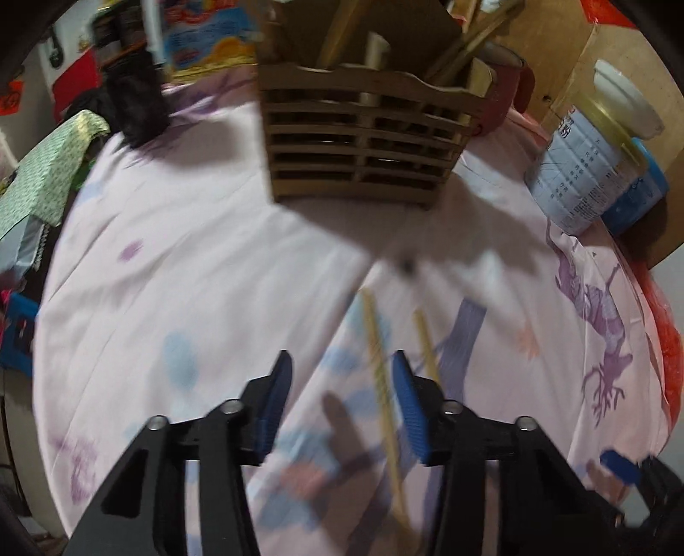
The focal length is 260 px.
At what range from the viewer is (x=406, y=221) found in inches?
8.32

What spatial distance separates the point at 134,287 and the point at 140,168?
164 mm

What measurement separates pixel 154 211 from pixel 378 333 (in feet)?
0.731

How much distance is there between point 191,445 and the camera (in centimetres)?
6.0

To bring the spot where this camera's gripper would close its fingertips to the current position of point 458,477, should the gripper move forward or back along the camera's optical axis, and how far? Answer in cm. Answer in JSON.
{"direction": "back", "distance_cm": 8.2}

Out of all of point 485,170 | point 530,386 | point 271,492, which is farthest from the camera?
point 485,170

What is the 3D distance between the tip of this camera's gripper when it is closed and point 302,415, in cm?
4.8

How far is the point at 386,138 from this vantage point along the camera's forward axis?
0.152m

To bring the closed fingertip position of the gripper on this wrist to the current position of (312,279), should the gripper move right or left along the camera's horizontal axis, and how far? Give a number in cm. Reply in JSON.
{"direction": "left", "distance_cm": 2.1}

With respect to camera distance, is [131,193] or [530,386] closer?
[530,386]

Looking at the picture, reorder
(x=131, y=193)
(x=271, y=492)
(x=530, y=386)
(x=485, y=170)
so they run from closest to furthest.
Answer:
(x=271, y=492), (x=530, y=386), (x=131, y=193), (x=485, y=170)

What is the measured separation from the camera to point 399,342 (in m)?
0.169

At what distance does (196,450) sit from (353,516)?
11.9 centimetres

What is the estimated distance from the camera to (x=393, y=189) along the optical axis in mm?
198

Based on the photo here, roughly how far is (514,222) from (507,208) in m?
0.020

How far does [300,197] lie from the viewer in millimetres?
208

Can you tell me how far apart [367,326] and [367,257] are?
0.172 ft

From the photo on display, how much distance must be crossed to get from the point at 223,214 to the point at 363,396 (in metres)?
0.173

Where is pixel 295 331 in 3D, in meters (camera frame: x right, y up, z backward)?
(-0.030, -0.026, -0.164)

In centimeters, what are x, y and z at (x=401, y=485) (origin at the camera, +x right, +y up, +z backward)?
(3.7, -12.2, -13.0)

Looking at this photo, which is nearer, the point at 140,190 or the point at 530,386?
the point at 530,386

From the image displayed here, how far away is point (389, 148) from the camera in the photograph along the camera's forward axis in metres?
0.161

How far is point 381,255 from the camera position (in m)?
0.195

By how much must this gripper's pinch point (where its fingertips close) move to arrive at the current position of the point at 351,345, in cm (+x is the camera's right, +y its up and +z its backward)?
(0.5, 0.0, -3.5)

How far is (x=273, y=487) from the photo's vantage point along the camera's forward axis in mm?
122

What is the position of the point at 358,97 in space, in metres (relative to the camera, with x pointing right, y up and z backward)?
(0.009, 0.114, -0.125)

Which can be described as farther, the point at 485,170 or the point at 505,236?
the point at 485,170
